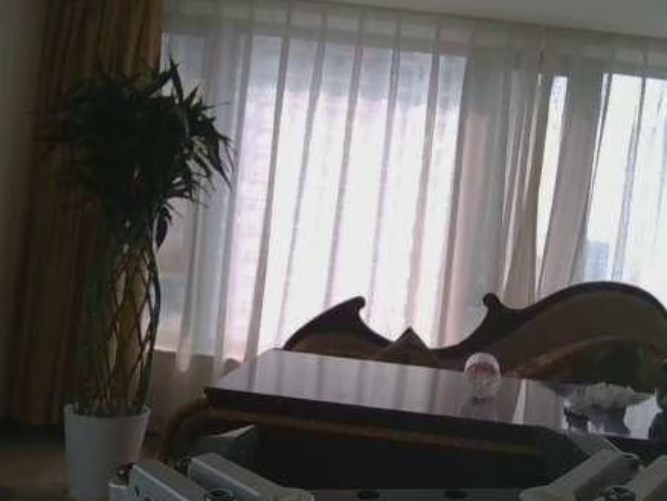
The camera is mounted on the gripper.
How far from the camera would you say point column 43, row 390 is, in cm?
The depth is 299 centimeters.
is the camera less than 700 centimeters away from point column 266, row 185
yes
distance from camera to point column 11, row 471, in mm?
2514 millimeters or so.
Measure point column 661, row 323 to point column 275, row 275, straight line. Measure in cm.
It comes to 181 centimeters.
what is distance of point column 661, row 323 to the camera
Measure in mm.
2353 millimeters or so.
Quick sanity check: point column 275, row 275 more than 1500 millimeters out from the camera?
yes
